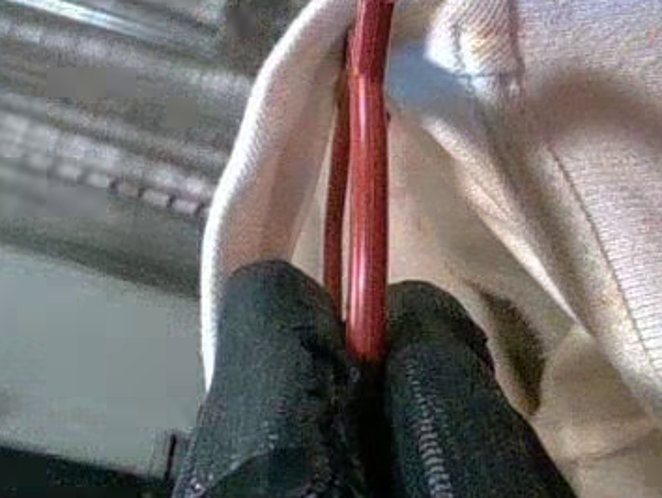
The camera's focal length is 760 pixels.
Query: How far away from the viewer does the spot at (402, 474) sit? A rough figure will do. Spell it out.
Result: Sixty-six millimetres.
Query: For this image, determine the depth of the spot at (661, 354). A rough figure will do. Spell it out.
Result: One hundred ten millimetres.
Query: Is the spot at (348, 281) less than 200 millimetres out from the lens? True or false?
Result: True.
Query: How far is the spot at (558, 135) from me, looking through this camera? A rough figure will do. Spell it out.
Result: One hundred sixteen millimetres.
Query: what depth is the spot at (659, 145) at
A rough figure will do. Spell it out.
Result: One hundred nineteen millimetres.
